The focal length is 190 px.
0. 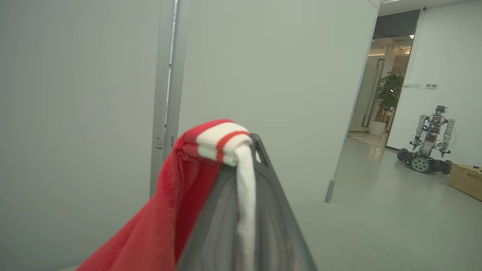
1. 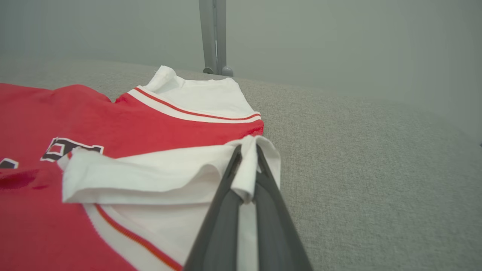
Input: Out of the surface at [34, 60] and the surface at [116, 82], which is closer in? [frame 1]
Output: The surface at [116, 82]
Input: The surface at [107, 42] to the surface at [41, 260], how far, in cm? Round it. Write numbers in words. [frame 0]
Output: Fifty-nine centimetres
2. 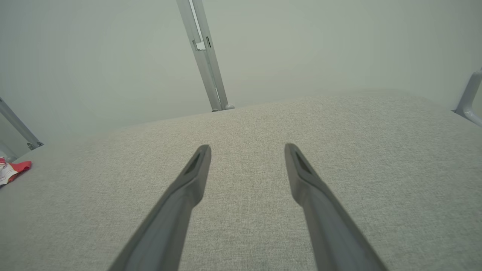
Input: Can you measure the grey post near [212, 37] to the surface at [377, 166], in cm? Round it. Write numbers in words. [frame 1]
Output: Fifty-two centimetres
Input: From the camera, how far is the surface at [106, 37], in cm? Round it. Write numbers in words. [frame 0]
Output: Thirty-nine centimetres
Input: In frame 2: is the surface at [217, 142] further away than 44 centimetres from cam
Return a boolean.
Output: False
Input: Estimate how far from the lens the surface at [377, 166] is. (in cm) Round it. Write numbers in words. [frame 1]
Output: Eighteen centimetres
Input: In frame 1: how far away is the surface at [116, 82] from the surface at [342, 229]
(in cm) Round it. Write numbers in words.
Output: Thirty-two centimetres
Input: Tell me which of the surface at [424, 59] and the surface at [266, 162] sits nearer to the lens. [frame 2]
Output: The surface at [266, 162]
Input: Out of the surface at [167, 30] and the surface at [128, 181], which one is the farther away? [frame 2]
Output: The surface at [167, 30]
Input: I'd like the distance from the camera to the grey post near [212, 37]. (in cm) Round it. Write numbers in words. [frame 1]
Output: Fifty-three centimetres
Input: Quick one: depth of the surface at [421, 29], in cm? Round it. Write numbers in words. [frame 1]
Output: Forty centimetres
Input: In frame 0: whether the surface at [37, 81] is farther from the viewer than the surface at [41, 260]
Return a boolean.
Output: False
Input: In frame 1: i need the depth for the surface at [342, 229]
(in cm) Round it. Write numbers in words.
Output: Fourteen centimetres
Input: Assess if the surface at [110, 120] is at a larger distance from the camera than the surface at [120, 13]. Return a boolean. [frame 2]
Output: True
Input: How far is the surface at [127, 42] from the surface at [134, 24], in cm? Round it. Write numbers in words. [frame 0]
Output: Four centimetres
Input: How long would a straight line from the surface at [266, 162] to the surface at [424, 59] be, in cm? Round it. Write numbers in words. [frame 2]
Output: Seventy centimetres
